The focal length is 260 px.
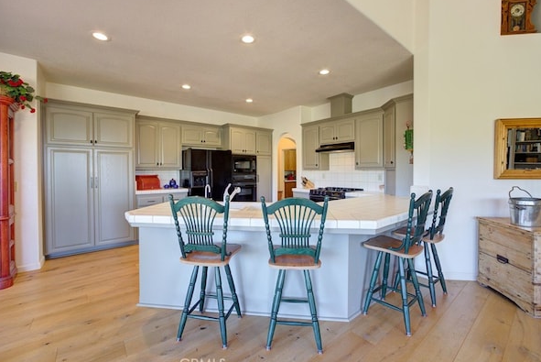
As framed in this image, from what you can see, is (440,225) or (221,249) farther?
(440,225)

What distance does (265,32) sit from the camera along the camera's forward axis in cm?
246

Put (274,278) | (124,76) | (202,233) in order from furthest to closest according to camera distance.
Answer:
(124,76), (274,278), (202,233)

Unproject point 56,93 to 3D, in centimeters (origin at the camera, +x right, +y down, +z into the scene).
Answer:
(-322, -131, 388)

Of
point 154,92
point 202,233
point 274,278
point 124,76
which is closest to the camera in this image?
point 202,233

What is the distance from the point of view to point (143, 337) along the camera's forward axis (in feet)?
6.25

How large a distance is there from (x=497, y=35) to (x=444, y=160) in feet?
4.49

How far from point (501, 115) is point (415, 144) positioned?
82cm

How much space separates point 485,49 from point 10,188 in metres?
5.26

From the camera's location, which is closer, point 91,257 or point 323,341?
point 323,341

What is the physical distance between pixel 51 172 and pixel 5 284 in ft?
4.74

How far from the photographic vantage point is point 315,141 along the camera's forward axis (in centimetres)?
509

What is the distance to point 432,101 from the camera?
2900 millimetres

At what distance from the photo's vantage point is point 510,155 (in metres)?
2.73

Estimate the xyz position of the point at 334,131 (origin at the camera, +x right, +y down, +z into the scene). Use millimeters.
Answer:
(1150, -893, 4726)

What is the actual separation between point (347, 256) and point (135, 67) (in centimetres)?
329

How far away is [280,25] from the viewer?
235 cm

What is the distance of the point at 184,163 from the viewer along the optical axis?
499cm

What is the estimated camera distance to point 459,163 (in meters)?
2.86

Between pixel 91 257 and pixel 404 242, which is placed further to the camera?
pixel 91 257

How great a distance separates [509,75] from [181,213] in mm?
3443

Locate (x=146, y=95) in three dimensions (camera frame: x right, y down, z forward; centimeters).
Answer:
(-217, -149, 454)

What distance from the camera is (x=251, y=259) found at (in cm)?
221
